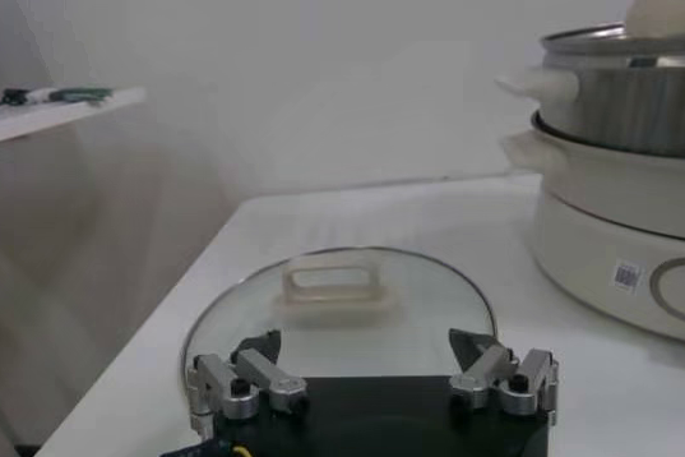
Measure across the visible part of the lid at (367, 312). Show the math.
Actual size ≈ 28.9 cm
Opposite edges: (204, 312), (491, 312)
Apparent size = 491 - 204 = 287 px
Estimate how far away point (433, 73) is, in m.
0.649
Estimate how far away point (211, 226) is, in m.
0.809
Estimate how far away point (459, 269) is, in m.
0.461
